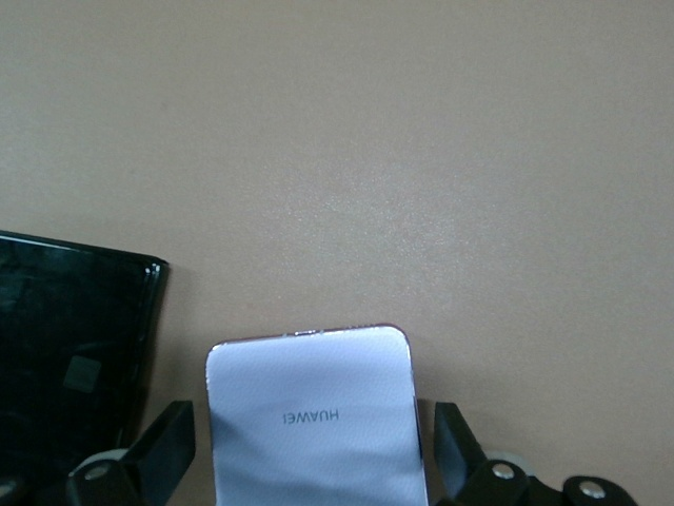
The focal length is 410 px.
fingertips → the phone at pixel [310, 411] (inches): 1
